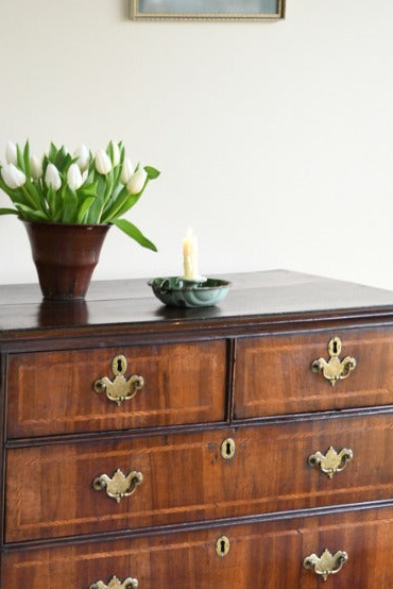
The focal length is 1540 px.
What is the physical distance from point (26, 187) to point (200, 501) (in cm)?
66

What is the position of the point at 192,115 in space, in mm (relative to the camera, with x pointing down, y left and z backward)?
(-380, 8, -3299)

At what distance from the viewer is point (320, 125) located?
136 inches

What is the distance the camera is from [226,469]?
2.78m

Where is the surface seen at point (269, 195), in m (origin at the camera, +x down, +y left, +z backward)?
(-0.22, -0.16, -3.41)

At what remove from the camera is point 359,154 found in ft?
11.5

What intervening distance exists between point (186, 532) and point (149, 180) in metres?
0.81

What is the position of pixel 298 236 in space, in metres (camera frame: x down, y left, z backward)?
(-0.13, -0.23, -3.46)

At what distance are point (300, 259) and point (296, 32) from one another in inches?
19.6

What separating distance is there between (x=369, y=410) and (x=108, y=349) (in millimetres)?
577

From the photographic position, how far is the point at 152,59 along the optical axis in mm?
3237

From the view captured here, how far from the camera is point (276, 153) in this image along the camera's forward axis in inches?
134

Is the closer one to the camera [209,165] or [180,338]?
[180,338]

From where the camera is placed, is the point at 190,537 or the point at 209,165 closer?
the point at 190,537

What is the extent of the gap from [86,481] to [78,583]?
18 cm

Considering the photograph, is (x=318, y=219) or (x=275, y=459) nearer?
(x=275, y=459)

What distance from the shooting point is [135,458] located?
106 inches

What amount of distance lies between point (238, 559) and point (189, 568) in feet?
0.34

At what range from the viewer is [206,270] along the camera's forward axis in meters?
3.35

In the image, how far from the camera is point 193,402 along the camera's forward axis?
2.72m

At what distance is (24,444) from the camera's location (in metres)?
2.58
